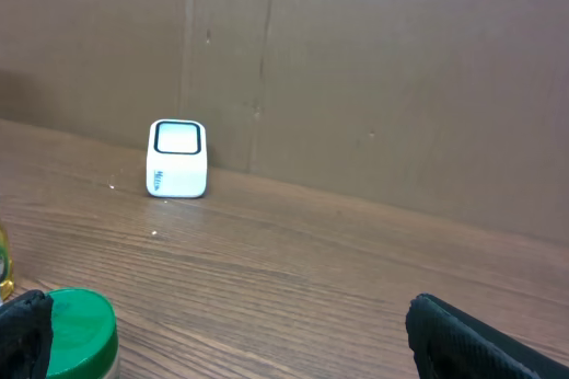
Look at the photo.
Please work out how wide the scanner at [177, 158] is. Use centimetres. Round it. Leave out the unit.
9
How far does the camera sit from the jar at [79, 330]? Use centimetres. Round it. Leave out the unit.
20
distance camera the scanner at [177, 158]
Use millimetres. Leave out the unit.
528
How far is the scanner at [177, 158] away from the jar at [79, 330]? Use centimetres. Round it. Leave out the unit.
35
